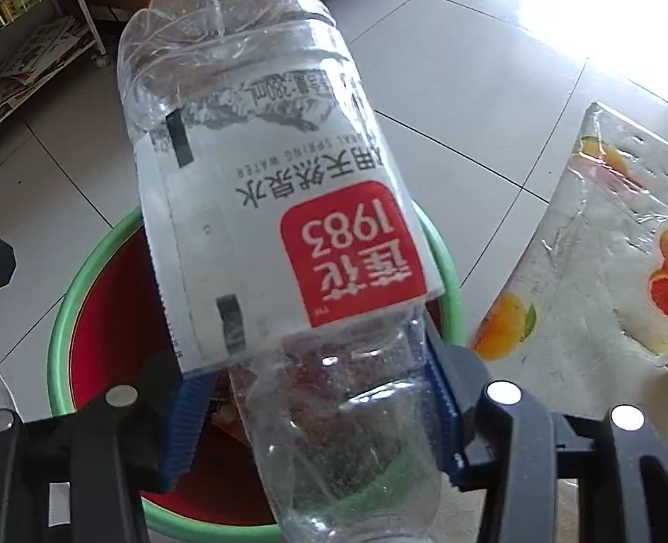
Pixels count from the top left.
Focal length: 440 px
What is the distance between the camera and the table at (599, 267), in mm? about 263 mm
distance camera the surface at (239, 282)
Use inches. about 3.0 in
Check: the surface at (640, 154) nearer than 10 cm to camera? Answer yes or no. no
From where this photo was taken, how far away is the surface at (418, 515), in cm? about 9.5 cm
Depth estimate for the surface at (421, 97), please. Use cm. about 95.9 cm
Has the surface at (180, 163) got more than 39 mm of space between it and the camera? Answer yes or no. yes
